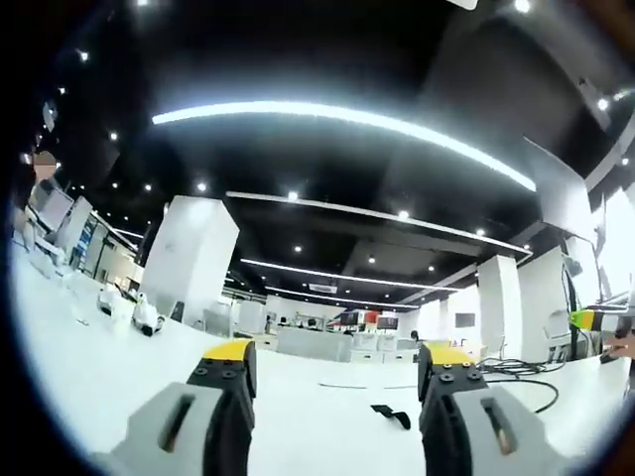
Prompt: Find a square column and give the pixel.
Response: (189, 257)

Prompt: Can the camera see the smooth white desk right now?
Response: Yep

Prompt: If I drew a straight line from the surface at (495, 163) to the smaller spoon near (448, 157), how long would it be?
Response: There isn't a smaller spoon in this view.

